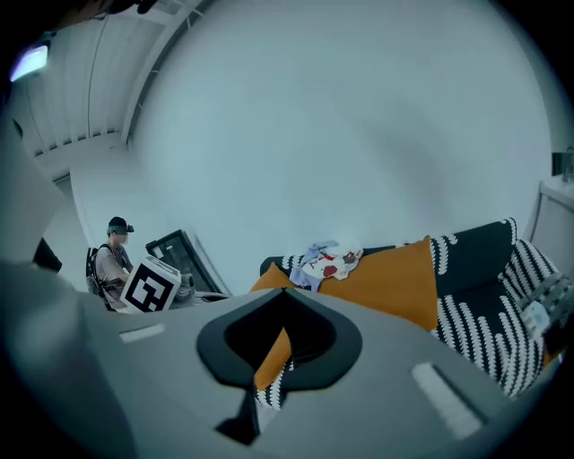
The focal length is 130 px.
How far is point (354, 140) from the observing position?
0.428 meters

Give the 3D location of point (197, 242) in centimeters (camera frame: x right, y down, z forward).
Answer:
(-88.7, 14.6, 119.4)

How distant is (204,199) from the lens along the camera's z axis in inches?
34.99

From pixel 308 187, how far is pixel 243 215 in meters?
0.429

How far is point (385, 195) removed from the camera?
18.35 inches

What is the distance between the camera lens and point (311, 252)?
590 millimetres

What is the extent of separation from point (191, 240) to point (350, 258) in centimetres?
145.2

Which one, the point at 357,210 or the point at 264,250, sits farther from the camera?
the point at 264,250

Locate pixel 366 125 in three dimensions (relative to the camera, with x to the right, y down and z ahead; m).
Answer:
(0.289, -0.378, 0.386)

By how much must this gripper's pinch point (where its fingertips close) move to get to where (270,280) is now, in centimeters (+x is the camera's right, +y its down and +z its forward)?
(-8.0, 21.3, 55.1)

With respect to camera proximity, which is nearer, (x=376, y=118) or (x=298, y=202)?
(x=376, y=118)

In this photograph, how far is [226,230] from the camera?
3.026 ft

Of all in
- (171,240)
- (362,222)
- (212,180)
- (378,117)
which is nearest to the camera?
(378,117)

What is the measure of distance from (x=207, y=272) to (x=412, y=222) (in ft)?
5.565

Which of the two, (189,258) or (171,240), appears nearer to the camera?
(171,240)

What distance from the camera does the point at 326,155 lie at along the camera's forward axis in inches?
19.37

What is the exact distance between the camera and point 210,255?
46.82 inches

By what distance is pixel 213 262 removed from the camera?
4.003ft

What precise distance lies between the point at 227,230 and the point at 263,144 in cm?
62.4

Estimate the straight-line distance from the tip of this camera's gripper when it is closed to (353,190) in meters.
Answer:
0.529

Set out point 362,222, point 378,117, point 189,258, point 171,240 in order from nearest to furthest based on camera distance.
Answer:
point 378,117
point 362,222
point 171,240
point 189,258

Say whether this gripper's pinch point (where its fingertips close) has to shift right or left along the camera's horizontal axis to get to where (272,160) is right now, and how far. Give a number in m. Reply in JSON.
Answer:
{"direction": "left", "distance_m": 0.064}

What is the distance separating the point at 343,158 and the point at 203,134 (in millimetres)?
825

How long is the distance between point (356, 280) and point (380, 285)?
0.298 ft

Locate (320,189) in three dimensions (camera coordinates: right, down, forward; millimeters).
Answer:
(141, -164, 561)

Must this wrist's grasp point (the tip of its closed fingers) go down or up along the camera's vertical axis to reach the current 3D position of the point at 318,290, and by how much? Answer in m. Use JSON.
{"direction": "down", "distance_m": 0.207}

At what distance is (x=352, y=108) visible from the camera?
14.86 inches
